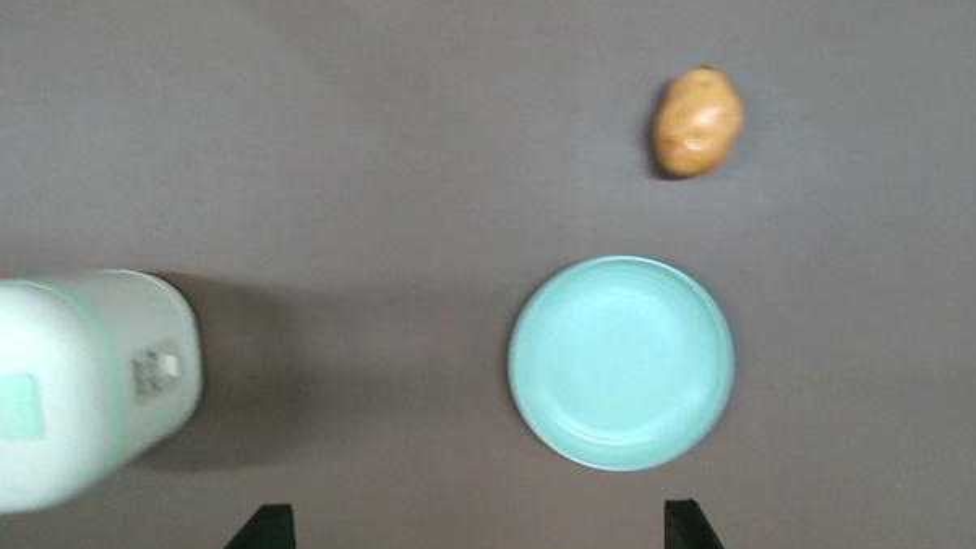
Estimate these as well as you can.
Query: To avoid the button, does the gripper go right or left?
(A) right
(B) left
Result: (A) right
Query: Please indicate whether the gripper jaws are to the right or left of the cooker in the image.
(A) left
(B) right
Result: (B) right
